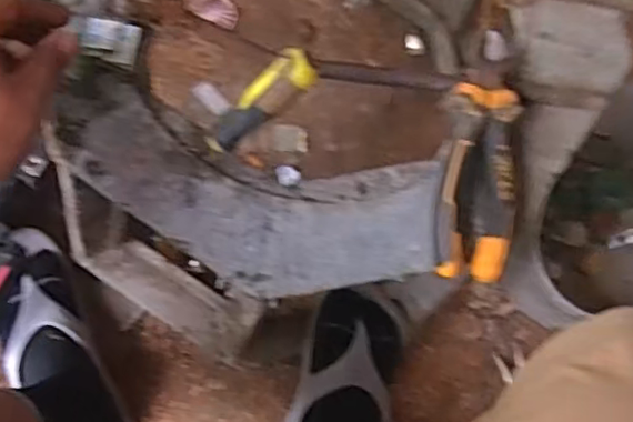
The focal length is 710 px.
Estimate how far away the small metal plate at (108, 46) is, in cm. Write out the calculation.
Edge pixels: (73, 27), (141, 46)
True size across the view ≈ 4.5 cm
Size in the image = √((141 - 73)² + (46 - 27)²) = 71 px
Depth = focal length × true size / size in the image = 710 × 4.5 / 71 = 45.0 cm
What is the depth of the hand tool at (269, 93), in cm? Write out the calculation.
Edge pixels: (215, 150), (309, 56)
True size across the view ≈ 8.1 cm
Size in the image = √((309 - 215)² + (150 - 56)²) = 133 px
Depth = focal length × true size / size in the image = 710 × 8.1 / 133 = 43.2 cm
